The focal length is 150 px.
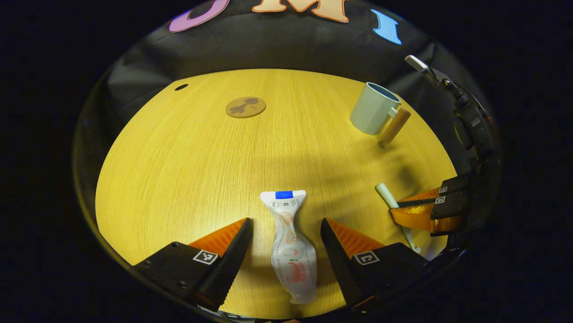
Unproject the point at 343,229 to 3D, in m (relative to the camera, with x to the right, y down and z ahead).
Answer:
(0.055, 0.071, 0.117)

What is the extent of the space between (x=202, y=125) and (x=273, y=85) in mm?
234

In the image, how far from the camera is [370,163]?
21.4cm

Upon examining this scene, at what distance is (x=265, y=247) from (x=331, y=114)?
29.7 cm

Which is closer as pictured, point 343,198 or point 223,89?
point 343,198

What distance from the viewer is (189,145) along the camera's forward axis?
19.7cm

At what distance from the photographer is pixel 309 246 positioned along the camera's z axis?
0.394ft

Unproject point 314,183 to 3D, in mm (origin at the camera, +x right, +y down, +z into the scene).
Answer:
(38, 29, 184)

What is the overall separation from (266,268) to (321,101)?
37.7cm

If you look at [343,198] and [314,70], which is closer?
[343,198]

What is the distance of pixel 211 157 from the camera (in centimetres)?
19.0

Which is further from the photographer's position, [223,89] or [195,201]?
[223,89]

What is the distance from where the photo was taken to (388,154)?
0.23m

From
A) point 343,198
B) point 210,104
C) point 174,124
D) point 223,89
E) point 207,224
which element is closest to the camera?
point 207,224

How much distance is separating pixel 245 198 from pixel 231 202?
0.061ft

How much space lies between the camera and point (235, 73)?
15.27 inches

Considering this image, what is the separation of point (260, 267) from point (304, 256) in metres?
0.05

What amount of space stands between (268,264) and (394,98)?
0.37 m

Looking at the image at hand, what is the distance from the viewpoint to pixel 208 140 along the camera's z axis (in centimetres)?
20.7

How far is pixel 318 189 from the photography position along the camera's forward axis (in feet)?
0.59

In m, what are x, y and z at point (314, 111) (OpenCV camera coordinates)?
(0.060, -0.128, 0.281)

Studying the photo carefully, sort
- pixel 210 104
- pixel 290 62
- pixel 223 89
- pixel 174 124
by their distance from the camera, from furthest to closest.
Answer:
pixel 290 62
pixel 223 89
pixel 210 104
pixel 174 124

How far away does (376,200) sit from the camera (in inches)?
6.93
